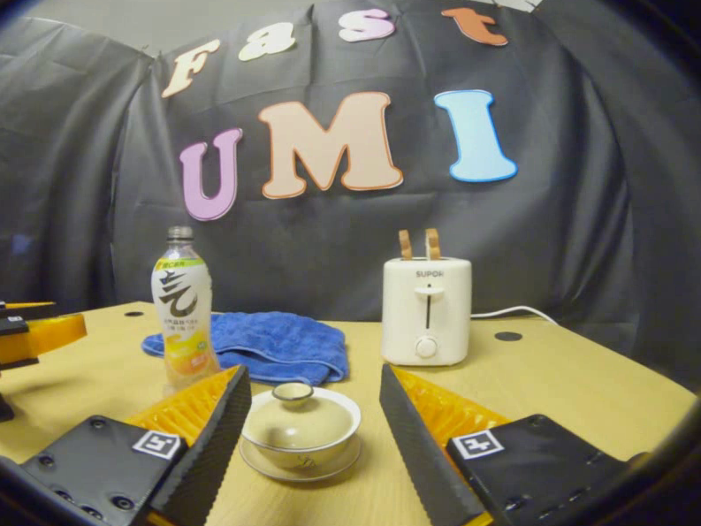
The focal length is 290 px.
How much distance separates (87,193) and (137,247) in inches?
12.80

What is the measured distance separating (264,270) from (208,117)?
65.5 cm

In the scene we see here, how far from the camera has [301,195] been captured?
29.09 inches

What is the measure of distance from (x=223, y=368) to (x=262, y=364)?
0.060 meters

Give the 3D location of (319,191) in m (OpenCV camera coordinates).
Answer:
(-0.081, -0.218, 0.731)

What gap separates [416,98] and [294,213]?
0.519 m

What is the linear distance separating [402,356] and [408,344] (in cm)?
2.6

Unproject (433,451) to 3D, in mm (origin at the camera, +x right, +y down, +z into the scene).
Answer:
(29, 68, 69)

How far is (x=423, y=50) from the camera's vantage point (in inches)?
25.02

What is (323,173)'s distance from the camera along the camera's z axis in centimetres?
71.4

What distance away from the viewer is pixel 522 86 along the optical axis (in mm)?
586

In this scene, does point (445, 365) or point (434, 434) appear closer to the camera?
point (434, 434)

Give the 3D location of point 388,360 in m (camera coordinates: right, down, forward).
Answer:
(0.065, 0.180, 0.434)

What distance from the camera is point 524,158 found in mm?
621

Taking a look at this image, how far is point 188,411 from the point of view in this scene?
0.278ft

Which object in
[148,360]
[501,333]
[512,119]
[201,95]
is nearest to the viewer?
[148,360]

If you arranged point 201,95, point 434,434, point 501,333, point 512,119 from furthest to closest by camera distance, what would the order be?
point 201,95 > point 512,119 > point 501,333 > point 434,434

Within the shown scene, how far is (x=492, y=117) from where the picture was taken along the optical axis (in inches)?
24.69

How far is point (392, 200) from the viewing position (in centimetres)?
71.7

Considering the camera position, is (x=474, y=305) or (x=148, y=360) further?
(x=474, y=305)

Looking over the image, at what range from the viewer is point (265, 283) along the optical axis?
0.788 metres

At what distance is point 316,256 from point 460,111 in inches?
24.57
